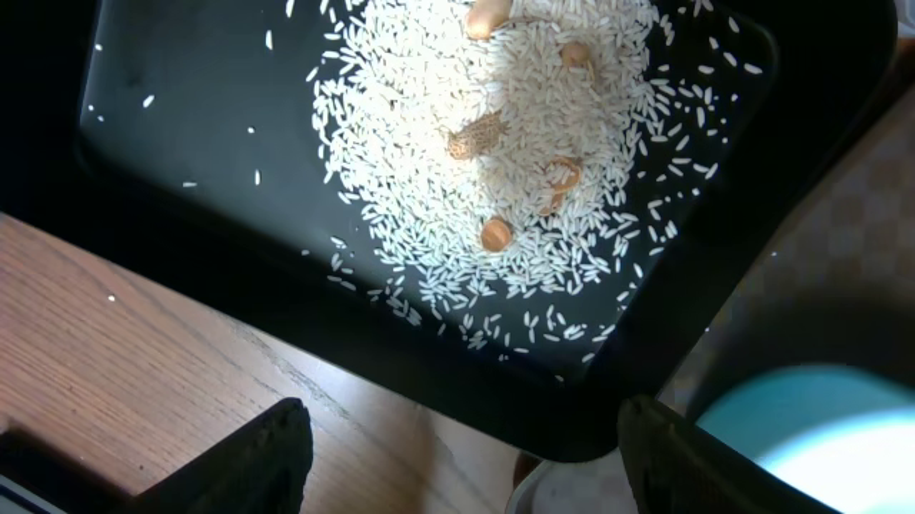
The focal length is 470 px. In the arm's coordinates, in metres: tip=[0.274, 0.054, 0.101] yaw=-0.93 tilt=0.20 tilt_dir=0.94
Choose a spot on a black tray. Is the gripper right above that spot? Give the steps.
Black tray: at (246, 277)
Going straight down, the gripper lands at: (474, 269)
Gap right in the picture ≈ -0.095 m
Gap up in the picture ≈ -0.002 m
Picture right, in the arm's axes = (cos(yaw), sin(yaw)) = (cos(-0.93), sin(-0.93)) = (0.598, -0.802)
Picture up, in the arm's axes = (-sin(yaw), cos(yaw)) = (0.802, 0.598)
Move = gap right · picture right + gap up · picture up = -0.095 · (0.598, -0.802) + (-0.002) · (0.802, 0.598) = (-0.058, 0.075) m
Goal = tip + move = (0.274, 0.054) + (-0.058, 0.075) = (0.216, 0.129) m
Length of the move = √((-0.058)² + 0.075²) = 0.095 m
Lined up (within 0.02 m)? 0.095 ≥ 0.02, so no
